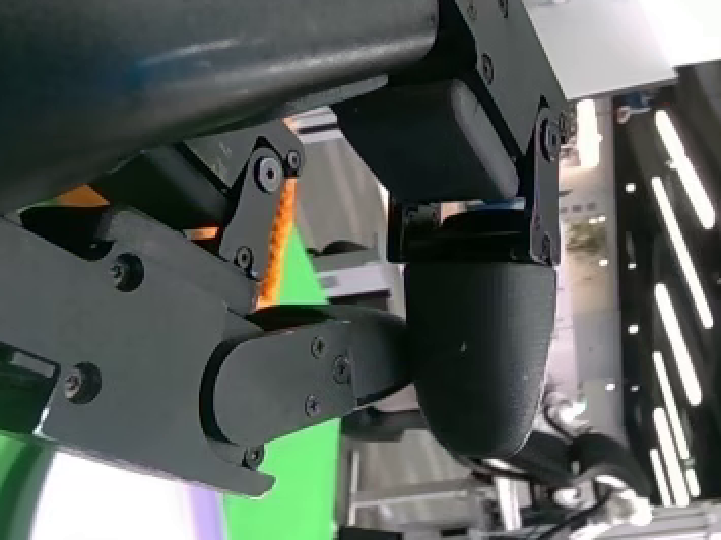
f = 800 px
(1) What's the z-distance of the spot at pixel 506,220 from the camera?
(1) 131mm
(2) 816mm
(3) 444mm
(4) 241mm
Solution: (1) 131mm
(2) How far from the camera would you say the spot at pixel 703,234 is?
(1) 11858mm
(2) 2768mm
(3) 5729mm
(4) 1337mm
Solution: (3) 5729mm
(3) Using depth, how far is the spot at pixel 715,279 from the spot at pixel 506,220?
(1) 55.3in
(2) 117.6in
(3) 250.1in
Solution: (3) 250.1in
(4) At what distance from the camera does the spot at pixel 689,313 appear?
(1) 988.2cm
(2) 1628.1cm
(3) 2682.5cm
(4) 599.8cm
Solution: (4) 599.8cm
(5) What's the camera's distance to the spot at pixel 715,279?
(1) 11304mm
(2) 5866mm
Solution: (2) 5866mm
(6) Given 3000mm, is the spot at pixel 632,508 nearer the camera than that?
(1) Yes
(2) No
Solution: (1) Yes
